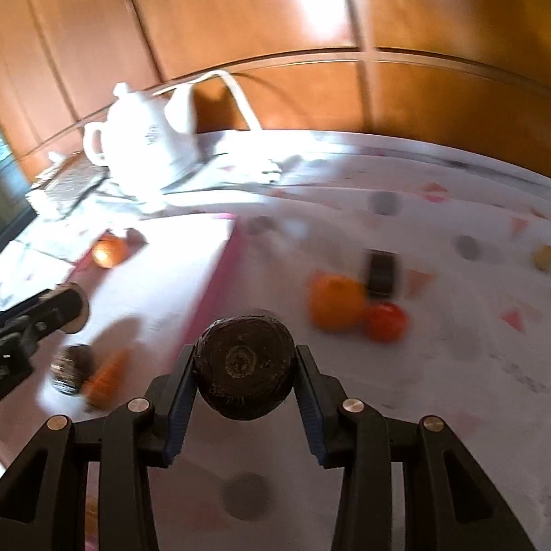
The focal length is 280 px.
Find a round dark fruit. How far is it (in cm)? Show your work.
Position in the image: (244, 365)
Opposite edges: (194, 367), (295, 367)
Span in the image = 295 - 194 = 101 px
True span ≈ 3.9 cm
Depth = focal length × true span / span in the image = 280 × 3.9 / 101 = 10.8 cm
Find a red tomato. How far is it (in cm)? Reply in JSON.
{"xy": [386, 321], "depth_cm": 16.5}
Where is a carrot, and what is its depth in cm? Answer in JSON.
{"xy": [105, 376], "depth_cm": 18.8}
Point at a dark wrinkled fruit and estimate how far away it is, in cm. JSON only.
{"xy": [72, 368], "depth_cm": 18.7}
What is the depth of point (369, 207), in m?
0.265
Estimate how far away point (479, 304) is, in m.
0.169
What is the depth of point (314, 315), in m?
0.185
